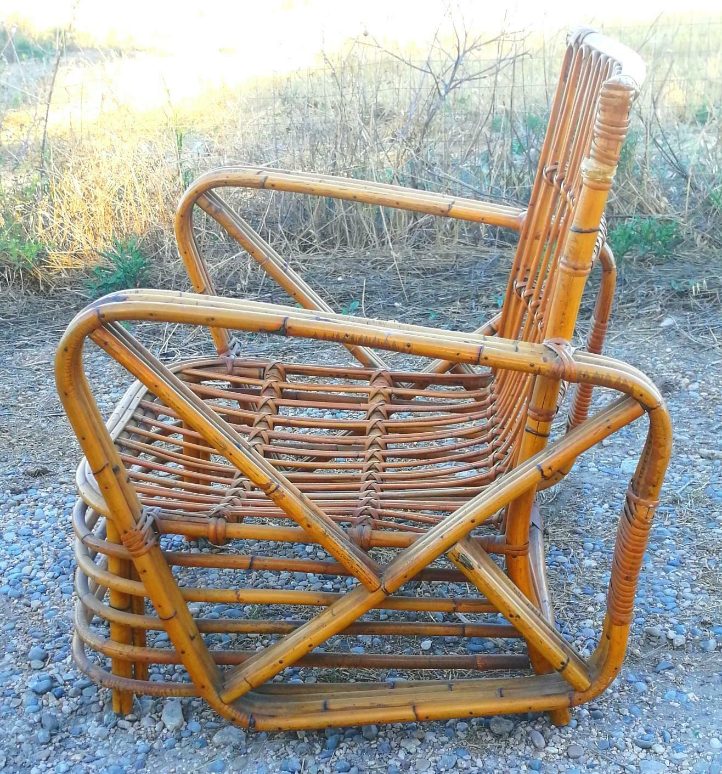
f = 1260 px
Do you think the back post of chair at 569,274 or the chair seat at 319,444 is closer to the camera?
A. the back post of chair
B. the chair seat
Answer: A. the back post of chair
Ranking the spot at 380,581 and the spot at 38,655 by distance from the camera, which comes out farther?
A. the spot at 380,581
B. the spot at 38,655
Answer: B. the spot at 38,655
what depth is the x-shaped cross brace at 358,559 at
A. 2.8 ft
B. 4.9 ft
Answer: B. 4.9 ft
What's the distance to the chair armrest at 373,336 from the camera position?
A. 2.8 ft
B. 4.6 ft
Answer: B. 4.6 ft
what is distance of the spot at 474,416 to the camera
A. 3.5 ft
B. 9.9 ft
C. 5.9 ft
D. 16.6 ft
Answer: C. 5.9 ft
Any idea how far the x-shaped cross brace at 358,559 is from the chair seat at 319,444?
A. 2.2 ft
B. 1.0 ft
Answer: B. 1.0 ft
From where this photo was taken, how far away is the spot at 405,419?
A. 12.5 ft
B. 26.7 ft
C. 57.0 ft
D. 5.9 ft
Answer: D. 5.9 ft
